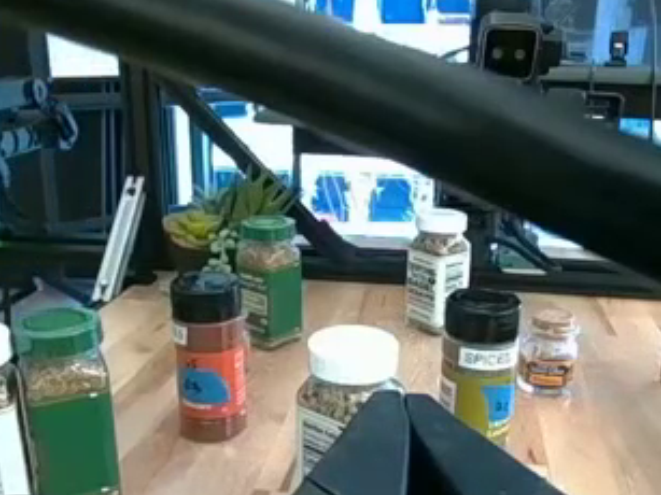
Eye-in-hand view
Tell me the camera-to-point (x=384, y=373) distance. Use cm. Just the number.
33.1
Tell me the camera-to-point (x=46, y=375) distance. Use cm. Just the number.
35.2
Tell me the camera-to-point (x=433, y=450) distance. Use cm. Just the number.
8.2
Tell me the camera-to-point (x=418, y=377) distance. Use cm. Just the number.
54.3
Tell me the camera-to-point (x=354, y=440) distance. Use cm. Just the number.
8.4
